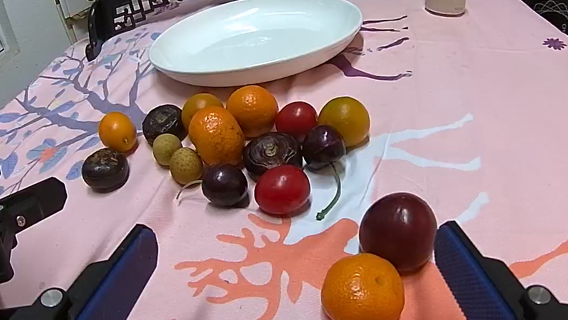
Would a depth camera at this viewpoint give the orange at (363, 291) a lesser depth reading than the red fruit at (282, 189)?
yes

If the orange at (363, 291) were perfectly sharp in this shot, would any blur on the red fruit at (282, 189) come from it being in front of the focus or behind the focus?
behind the focus

